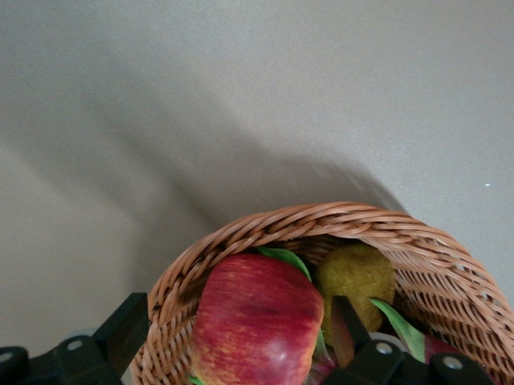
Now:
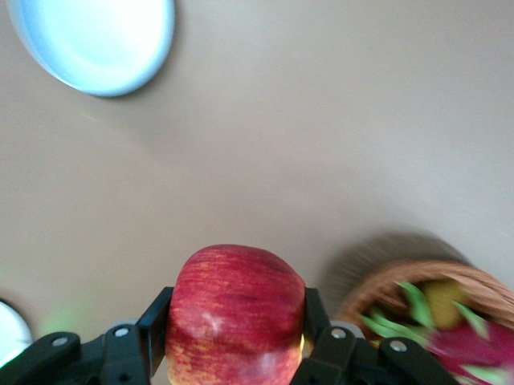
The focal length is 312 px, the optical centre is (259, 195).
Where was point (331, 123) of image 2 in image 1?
out of view
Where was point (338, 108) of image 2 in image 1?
out of view
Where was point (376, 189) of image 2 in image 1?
[273, 59]
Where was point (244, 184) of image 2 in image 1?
out of view
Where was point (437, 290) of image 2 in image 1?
[365, 283]
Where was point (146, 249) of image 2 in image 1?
out of view
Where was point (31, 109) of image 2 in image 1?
out of view
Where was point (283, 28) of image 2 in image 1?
out of view
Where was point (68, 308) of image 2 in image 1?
out of view
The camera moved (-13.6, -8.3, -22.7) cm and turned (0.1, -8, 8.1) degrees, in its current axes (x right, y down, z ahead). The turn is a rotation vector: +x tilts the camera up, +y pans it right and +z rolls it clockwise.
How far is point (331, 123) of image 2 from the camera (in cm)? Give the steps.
Same point in image 1: out of view, so can't triangulate
Depth ≈ 40.8 cm
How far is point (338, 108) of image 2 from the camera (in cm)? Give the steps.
Same point in image 1: out of view, so can't triangulate
Depth ≈ 40.2 cm
